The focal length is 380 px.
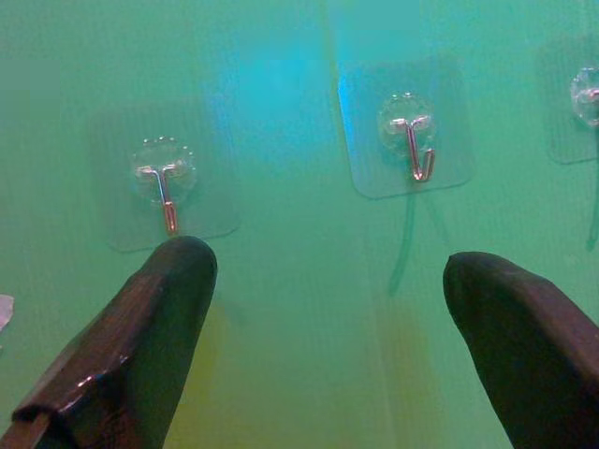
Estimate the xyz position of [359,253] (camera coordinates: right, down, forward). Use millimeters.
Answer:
(25, 13, 168)

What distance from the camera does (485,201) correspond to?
0.566ft

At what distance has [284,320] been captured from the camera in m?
0.166

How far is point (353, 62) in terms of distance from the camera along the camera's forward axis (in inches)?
6.47

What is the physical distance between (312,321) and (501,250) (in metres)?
0.092

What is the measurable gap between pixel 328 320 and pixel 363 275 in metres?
0.025

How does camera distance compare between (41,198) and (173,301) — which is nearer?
(173,301)

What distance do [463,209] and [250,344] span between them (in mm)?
112

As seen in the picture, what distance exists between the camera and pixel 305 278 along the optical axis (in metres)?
0.166

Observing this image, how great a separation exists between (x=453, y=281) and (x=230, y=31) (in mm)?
132

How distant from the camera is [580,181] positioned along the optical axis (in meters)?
0.177

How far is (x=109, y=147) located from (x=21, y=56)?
0.157ft

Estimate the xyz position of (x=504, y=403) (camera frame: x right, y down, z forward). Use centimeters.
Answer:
(4.2, 3.7, 7.8)

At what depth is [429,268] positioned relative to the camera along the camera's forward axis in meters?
0.172

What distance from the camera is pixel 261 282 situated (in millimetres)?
164

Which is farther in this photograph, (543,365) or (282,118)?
(282,118)

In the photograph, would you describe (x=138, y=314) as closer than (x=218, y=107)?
Yes

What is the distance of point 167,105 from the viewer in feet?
0.516

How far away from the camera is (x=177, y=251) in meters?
0.088

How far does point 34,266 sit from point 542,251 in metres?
0.222

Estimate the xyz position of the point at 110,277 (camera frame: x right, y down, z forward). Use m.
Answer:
(-0.079, 0.022, 0.158)
